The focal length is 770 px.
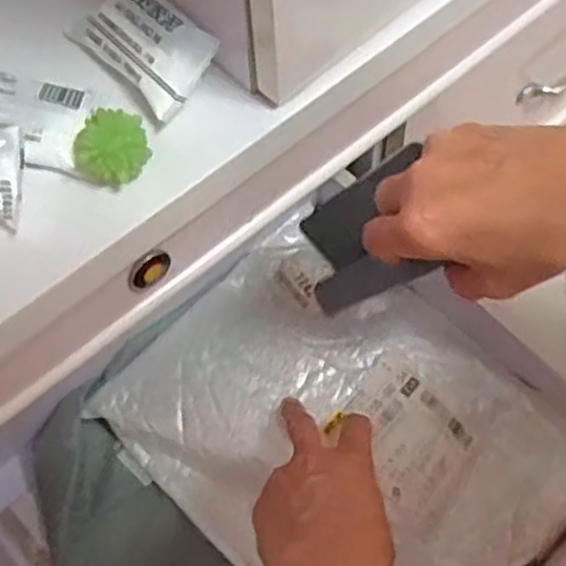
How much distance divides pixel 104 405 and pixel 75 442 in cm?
3.6

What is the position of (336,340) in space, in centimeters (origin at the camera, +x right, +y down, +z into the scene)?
(3.6, 3.9, 52.4)

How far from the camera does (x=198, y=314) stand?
0.541m

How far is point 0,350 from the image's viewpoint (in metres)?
0.356

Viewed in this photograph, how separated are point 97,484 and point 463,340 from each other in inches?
10.69

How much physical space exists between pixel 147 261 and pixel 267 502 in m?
0.140

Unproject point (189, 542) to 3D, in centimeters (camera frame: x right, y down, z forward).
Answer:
(-6.2, 17.2, 51.1)

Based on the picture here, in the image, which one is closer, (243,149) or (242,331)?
(243,149)

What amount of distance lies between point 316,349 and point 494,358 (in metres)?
0.122

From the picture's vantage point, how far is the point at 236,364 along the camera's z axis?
524 mm

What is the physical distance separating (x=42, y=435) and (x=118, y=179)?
0.255 meters

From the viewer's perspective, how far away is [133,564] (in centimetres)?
50.3

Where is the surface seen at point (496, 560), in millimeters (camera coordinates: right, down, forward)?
(127, 165, 466)

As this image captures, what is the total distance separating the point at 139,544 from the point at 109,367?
12.2 centimetres

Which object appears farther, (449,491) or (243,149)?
(449,491)

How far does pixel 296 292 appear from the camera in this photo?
55.5 cm

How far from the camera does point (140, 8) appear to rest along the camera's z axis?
0.387 metres

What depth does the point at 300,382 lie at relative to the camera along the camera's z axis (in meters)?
0.516

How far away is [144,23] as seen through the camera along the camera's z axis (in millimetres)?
384

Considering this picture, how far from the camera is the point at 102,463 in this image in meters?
0.530

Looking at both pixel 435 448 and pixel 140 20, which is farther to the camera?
pixel 435 448
